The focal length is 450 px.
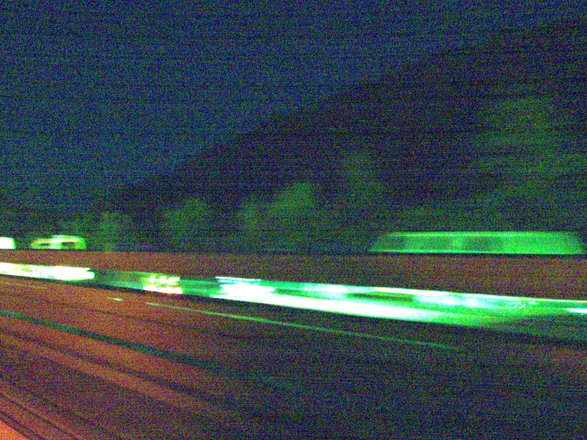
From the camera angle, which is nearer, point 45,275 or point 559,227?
point 45,275

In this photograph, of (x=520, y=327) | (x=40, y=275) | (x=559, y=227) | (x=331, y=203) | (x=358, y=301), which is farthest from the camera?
(x=331, y=203)

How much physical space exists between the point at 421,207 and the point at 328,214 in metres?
6.32

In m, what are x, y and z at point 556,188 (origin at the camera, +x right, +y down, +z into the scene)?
(13.01, -1.48, 24.40)

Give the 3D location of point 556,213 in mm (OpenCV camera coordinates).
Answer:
(12733, -294, 23900)

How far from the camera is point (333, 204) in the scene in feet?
105

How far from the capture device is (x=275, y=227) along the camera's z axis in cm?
3337

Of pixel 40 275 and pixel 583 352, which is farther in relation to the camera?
pixel 40 275

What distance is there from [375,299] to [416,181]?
275 feet

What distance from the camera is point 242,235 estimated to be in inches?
1425

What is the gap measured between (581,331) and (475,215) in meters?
25.3

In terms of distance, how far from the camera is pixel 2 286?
69.2 feet

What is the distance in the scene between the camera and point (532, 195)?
24696mm

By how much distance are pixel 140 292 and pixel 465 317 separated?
9.59 m

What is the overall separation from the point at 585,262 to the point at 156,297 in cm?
1021

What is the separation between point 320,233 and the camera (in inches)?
1200

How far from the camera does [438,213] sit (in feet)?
88.0

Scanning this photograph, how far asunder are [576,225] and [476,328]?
27955mm

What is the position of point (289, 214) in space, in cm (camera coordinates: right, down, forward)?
(-39, -34, 3126)

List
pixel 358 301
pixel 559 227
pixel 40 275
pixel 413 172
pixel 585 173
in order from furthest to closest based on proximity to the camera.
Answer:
1. pixel 413 172
2. pixel 559 227
3. pixel 585 173
4. pixel 40 275
5. pixel 358 301

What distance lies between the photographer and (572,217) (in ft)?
77.1

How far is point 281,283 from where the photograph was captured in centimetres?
1703

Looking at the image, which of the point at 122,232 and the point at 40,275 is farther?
the point at 122,232
